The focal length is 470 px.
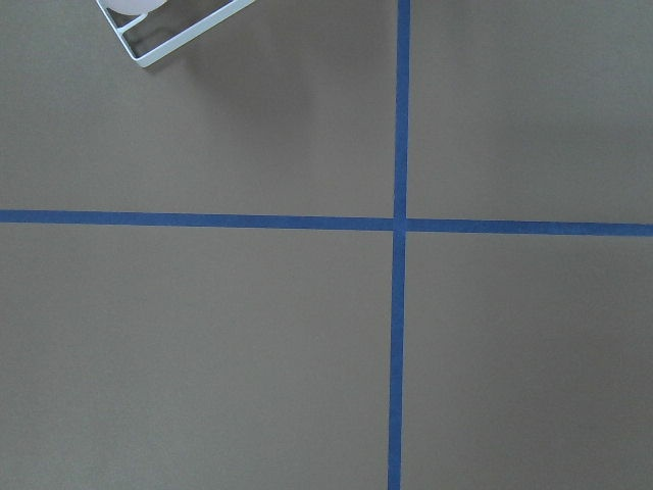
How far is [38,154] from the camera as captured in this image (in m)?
0.37

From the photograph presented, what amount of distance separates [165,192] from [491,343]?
0.28 meters

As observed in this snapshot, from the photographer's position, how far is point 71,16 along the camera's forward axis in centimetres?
37.4

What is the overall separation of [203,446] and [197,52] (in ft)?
1.01

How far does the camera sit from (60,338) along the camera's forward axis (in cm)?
37.3

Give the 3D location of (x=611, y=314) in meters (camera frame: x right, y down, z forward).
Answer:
(0.219, 0.052, 0.365)

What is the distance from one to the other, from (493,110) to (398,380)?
0.726 feet

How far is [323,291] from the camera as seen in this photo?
0.37 m

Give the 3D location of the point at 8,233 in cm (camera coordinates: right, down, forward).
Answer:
(-25.2, -1.1, 37.4)

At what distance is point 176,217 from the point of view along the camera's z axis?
372 mm

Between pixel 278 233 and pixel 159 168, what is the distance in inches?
4.16

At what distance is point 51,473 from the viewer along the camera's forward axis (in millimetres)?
373

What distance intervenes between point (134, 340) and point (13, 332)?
0.318 feet

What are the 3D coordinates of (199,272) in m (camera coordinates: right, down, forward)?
(-0.100, 0.019, 0.371)

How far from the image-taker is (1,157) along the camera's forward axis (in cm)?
37.5

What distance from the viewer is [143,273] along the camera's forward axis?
0.37 m

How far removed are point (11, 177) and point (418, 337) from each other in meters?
0.34

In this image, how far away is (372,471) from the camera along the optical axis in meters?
0.37
